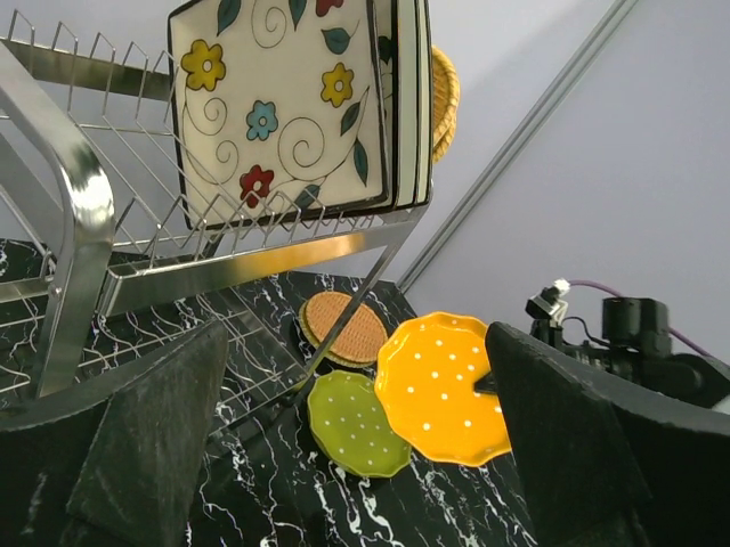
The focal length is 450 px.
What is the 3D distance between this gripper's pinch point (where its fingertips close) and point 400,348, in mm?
438

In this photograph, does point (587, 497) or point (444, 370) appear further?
point (444, 370)

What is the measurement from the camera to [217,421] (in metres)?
0.607

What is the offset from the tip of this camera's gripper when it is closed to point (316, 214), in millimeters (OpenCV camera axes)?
(-39, -71, 219)

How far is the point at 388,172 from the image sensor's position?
0.345 meters

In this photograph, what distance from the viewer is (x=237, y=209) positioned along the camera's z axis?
0.394m

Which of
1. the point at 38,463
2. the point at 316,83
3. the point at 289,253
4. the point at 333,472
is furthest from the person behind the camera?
the point at 333,472

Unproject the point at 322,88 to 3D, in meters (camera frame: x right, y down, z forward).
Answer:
(-0.037, -0.157, 0.368)

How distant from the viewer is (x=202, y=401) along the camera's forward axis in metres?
0.123

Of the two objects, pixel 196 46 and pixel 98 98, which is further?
pixel 98 98

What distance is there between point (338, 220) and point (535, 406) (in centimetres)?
29.2

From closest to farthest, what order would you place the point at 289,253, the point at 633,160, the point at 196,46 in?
the point at 289,253
the point at 196,46
the point at 633,160

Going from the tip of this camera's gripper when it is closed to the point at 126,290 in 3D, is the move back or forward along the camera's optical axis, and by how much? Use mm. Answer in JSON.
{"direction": "forward", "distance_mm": 81}

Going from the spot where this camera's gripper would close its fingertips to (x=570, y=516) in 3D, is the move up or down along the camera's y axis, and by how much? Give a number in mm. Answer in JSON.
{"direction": "down", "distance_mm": 31}

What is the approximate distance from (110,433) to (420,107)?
37.9cm

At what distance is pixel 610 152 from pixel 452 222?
36.9cm

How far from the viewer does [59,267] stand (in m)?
0.207

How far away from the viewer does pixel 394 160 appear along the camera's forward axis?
369mm

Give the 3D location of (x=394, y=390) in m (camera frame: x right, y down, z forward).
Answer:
(0.034, 0.139, 0.546)

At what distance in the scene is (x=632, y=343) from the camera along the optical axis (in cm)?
52.5

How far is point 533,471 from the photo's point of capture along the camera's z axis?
0.368 feet

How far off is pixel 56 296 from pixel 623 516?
239 mm

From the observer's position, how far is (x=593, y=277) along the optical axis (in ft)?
2.814

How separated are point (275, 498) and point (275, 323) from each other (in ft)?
1.065

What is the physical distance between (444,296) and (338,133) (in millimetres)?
794

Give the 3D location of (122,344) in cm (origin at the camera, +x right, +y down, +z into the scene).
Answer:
(-34.0, 9.4, 61.6)
